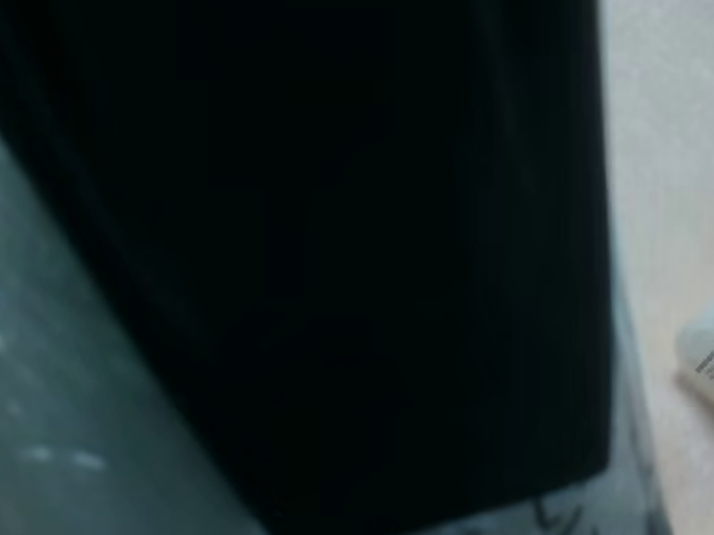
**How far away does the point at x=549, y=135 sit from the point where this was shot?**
Approximately 39.5 cm.

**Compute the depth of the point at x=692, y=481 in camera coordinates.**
Approximately 35.4 cm.

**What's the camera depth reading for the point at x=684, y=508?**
Approximately 34.9 cm.

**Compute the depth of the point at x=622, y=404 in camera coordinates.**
Approximately 35.4 cm.

